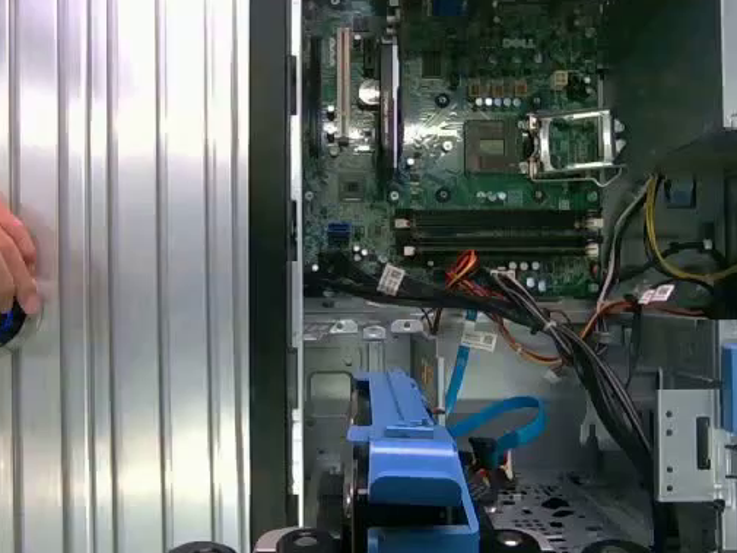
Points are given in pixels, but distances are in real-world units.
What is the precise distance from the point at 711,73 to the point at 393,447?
32.3 centimetres

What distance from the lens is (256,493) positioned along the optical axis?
0.292m

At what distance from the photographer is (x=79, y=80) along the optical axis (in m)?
0.468

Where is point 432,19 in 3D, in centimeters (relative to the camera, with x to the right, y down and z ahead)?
(5.1, -20.5, 46.3)

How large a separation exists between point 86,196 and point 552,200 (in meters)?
0.375

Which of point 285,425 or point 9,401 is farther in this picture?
point 9,401

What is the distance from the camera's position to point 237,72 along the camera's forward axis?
0.476 meters

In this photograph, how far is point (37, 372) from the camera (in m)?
0.463

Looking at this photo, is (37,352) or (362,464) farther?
(37,352)

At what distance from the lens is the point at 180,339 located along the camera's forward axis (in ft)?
1.535

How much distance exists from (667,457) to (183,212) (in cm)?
38.1

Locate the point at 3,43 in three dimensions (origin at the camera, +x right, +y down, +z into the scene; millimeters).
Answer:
(-301, -192, 469)

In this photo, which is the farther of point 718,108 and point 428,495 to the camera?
point 718,108

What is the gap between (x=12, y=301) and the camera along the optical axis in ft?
1.401

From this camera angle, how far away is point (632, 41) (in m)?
0.423

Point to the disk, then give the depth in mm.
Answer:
[407, 483], 110 mm

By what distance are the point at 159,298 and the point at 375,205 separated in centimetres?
19.1

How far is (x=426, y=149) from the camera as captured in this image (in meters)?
0.459
